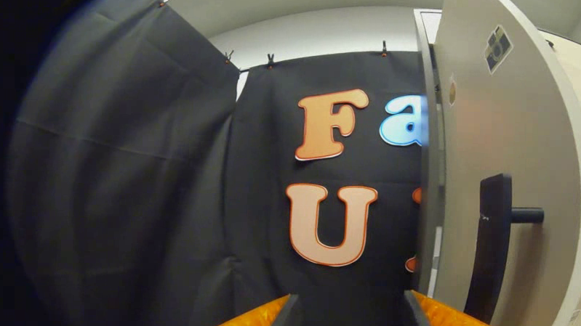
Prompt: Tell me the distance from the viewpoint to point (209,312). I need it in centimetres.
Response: about 70.9 cm

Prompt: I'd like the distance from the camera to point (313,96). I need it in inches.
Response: about 42.3 in

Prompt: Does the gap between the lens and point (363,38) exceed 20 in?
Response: yes

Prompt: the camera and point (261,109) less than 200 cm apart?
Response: yes

